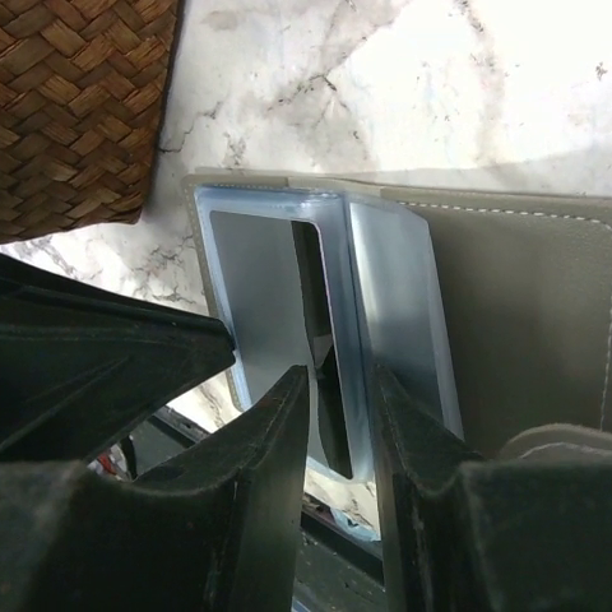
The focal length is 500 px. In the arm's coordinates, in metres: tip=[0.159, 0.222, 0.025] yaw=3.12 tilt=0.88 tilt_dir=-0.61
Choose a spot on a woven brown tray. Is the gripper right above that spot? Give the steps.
Woven brown tray: pixel (51, 103)
Spot straight below the gripper: (338, 374)
Gap right in the picture: about -0.098 m
Gap up in the picture: about 0.075 m
Picture right, in the arm's axes = (cos(yaw), sin(yaw)) = (cos(3.12), sin(3.12)) = (-1.000, 0.022)
Picture up, in the arm's axes = (-sin(yaw), cos(yaw)) = (-0.022, -1.000)
Move = gap right * picture right + gap up * picture up = -0.098 * (-1.000, 0.022) + 0.075 * (-0.022, -1.000) = (0.096, -0.077) m
Goal = tip + move = (0.159, 0.222) + (0.096, -0.077) = (0.255, 0.145) m
Distance to move = sqrt(0.096^2 + (-0.077)^2) = 0.123 m
Lined up (within 0.02 m)? 0.123 >= 0.02, so no
